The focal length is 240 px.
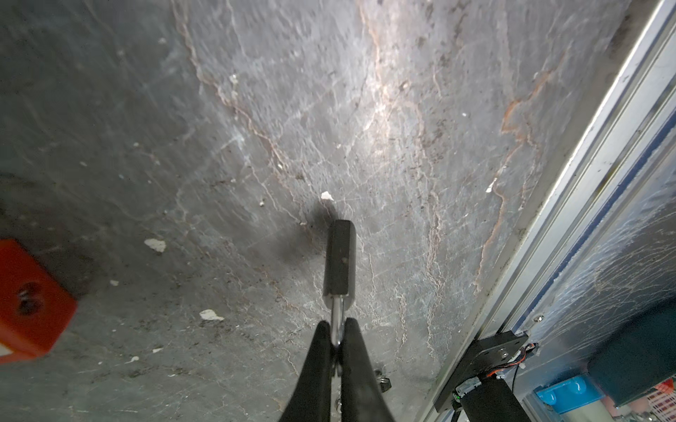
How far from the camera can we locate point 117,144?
0.242 ft

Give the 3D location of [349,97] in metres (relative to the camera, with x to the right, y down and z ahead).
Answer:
(0.004, -0.034, 0.084)

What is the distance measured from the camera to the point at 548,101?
10.7 cm

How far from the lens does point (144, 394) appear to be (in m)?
0.153

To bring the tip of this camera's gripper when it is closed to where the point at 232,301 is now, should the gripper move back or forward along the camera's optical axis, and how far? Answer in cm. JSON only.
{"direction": "forward", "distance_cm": 3.2}

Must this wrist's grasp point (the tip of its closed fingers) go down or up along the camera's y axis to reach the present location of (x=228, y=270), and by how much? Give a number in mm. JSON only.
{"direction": "up", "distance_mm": 19}

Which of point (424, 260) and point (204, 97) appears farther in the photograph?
point (424, 260)

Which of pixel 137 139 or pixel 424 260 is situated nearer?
pixel 137 139

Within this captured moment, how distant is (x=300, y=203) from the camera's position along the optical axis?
0.103 m

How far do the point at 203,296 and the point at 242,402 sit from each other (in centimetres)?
13.4

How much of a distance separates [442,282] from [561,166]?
3.82 inches

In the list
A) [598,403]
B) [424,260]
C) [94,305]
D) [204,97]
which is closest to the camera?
[204,97]

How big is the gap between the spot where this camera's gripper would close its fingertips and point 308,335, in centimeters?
8.2

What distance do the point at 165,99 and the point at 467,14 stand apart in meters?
0.100

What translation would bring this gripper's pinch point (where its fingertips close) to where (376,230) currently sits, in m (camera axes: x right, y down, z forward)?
(0.021, -0.036, 0.030)

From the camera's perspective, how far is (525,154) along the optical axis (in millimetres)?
121

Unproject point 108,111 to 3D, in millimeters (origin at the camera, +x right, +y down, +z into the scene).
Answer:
(-67, -24, 69)

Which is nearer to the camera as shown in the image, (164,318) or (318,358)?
(318,358)

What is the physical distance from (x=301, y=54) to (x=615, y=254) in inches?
12.29

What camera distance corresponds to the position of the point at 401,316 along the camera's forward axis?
0.183 meters

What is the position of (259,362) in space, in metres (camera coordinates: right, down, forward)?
(-0.055, 0.107, 0.166)

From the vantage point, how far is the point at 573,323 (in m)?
0.307

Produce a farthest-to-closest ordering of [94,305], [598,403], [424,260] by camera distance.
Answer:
1. [598,403]
2. [424,260]
3. [94,305]

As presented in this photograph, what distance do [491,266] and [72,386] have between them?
269 mm

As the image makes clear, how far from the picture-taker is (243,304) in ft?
0.425

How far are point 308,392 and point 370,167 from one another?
0.076 metres

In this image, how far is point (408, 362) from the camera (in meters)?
0.242
